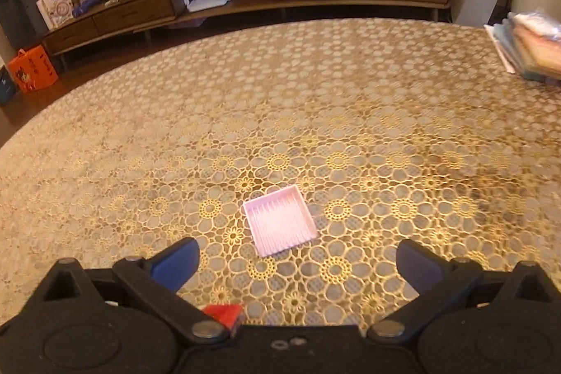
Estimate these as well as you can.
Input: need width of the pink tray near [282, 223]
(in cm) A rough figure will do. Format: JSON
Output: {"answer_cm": 4}
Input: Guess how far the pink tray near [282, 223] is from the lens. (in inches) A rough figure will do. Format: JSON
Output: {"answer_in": 8}
